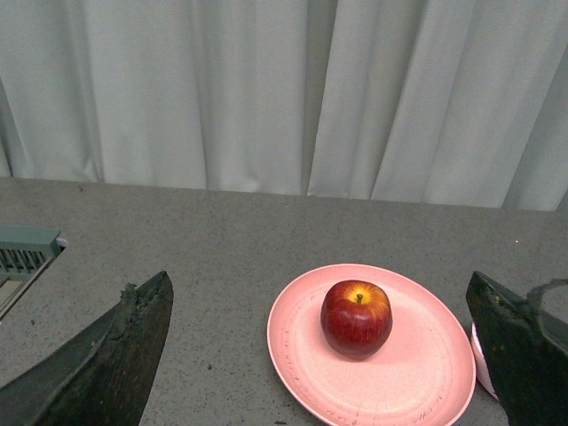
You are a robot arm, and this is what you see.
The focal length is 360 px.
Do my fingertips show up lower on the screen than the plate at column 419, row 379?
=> No.
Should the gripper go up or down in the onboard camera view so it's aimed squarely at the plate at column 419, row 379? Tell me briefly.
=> Down.
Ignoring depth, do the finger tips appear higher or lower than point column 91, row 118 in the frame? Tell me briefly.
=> In the frame, the finger tips appear lower than point column 91, row 118.
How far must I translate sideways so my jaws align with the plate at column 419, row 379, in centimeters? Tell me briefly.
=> 13.7 centimetres right, roughly.
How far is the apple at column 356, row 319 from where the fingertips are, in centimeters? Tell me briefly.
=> Close to 27.6 centimetres.
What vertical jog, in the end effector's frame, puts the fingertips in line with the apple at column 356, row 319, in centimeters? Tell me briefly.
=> You'd move 19.9 centimetres down.
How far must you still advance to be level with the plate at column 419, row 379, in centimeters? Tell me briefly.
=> 16.2 centimetres along the approach axis.
